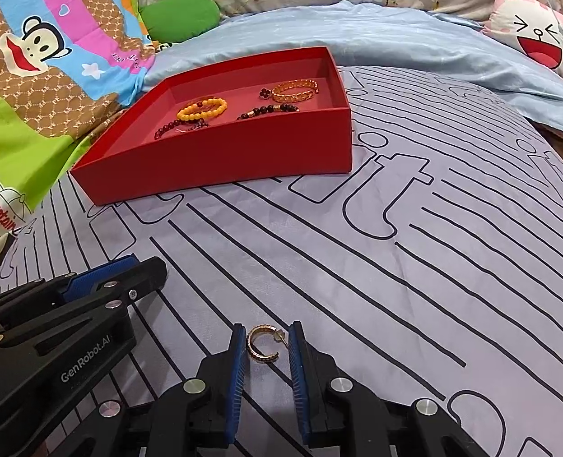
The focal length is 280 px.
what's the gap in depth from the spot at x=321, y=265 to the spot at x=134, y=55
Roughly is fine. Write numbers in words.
four hundred twelve millimetres
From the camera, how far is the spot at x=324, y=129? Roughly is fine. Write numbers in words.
one hundred sixty-six millimetres
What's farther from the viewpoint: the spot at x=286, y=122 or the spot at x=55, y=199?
the spot at x=55, y=199
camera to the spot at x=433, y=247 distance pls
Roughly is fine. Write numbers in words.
one hundred forty-one millimetres
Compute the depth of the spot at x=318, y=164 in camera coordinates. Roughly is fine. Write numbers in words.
one hundred eighty-nine millimetres
